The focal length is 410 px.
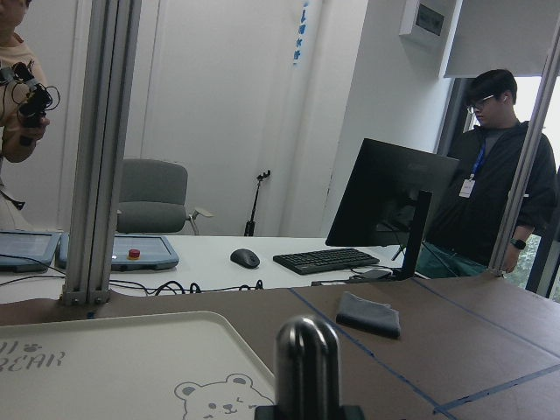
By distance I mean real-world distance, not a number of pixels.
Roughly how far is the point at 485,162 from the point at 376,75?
94.0 centimetres

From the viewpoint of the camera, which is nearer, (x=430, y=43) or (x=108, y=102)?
(x=108, y=102)

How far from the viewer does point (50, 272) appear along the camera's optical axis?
976 mm

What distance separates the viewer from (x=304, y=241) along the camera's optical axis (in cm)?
170.3

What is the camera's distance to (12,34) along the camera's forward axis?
4.498 feet

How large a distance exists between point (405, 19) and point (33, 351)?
8.658 ft

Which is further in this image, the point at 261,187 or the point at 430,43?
the point at 261,187

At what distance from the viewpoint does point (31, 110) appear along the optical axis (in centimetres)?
114.1

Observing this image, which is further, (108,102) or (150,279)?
(150,279)

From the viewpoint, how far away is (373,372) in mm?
606

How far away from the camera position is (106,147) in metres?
0.596

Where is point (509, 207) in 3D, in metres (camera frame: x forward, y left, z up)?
(1.267, -0.714, 0.014)

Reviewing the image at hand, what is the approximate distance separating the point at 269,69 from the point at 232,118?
17.38 inches

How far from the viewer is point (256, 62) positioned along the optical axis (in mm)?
2791

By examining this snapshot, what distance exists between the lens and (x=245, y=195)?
3.011m

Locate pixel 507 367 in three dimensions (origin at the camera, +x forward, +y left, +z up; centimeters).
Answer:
(70.2, -39.4, -26.8)

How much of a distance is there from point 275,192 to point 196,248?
153.6 centimetres

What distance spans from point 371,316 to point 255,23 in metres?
2.450

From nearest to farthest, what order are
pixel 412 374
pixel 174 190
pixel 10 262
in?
1. pixel 412 374
2. pixel 10 262
3. pixel 174 190

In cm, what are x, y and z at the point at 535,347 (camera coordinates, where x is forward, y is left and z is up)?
(80.4, -50.7, -26.9)

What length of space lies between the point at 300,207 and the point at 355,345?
2.079 meters

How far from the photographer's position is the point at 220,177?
113.10 inches

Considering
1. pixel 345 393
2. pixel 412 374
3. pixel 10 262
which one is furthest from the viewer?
pixel 10 262
